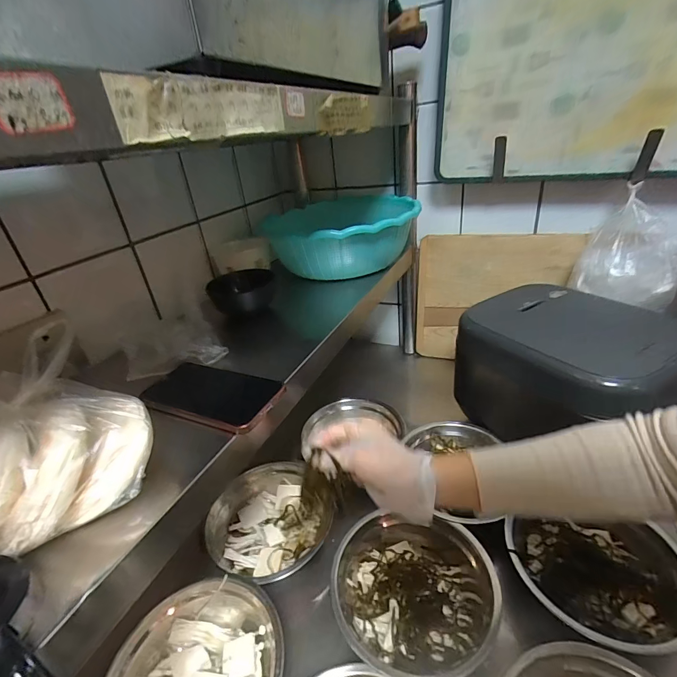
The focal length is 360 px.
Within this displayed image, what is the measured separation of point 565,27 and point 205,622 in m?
1.055

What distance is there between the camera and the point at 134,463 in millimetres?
284

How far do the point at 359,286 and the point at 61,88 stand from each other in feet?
1.786

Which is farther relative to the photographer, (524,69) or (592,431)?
(524,69)

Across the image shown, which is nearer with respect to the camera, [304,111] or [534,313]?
[304,111]

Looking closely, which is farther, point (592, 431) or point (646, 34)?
point (646, 34)

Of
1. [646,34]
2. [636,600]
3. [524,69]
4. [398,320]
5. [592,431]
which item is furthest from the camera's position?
[398,320]

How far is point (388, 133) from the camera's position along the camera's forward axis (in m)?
0.766

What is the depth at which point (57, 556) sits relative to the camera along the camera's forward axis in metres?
0.270

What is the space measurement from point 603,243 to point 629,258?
52mm

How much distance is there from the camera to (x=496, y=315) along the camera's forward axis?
2.045 ft

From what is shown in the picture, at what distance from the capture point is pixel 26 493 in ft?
0.785

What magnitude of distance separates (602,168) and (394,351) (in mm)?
593

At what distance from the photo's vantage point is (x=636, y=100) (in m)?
0.611

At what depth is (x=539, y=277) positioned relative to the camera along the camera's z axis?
79.2 cm

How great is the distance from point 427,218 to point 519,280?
0.806ft

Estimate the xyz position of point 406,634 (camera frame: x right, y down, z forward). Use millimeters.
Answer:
(75, 329, 405)

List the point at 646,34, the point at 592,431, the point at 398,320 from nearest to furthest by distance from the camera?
the point at 592,431 → the point at 646,34 → the point at 398,320

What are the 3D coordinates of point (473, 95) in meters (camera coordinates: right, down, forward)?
(0.246, -0.442, 0.664)

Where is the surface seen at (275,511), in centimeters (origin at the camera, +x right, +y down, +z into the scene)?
(-10.2, 28.0, 59.0)

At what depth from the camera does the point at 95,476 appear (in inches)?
10.51

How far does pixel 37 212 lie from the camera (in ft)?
1.738

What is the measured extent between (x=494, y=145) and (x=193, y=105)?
60.9cm
